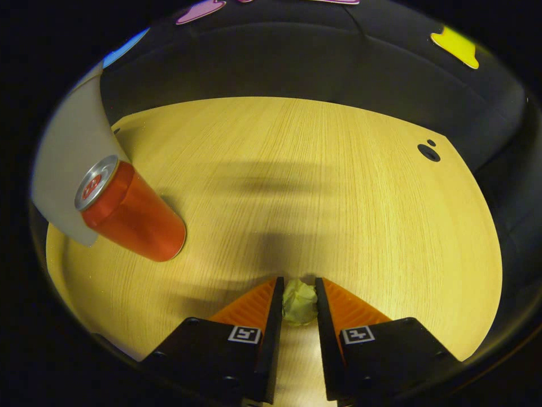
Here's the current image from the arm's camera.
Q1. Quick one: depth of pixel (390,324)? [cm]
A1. Roughly 5.5 cm from the viewpoint.

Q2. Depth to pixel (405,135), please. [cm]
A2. It's about 28.4 cm away.

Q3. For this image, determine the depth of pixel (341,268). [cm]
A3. Depth: 15.1 cm.

